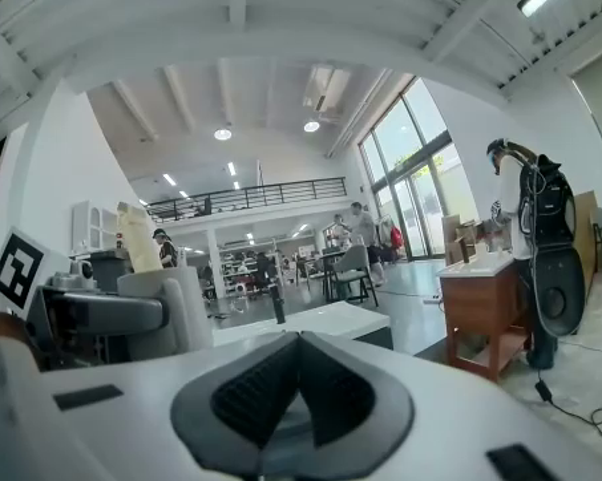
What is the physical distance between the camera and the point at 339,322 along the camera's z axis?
743 millimetres

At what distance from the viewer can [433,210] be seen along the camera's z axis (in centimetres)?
452.8

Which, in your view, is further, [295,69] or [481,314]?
[295,69]

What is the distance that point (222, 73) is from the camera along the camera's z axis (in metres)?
4.430

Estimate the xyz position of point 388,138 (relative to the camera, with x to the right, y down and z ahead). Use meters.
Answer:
(2.678, -3.105, 5.421)

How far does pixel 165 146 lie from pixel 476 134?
914.3 centimetres

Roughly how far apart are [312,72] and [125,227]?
581.6cm

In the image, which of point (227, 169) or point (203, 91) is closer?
point (203, 91)

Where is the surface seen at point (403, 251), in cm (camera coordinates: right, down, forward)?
(312.0, 35.4, 571.2)

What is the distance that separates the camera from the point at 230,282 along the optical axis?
21.327 feet

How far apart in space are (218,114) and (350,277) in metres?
7.125

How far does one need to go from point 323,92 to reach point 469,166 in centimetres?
388.4

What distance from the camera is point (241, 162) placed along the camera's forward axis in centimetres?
705.6

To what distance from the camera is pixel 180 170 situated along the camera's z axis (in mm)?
6594

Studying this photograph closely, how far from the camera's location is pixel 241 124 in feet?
21.660

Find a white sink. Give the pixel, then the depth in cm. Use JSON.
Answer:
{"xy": [339, 322], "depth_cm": 74.3}

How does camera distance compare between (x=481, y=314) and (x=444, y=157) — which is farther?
(x=444, y=157)

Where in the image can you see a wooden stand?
(487, 314)

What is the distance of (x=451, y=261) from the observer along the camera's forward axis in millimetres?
3186
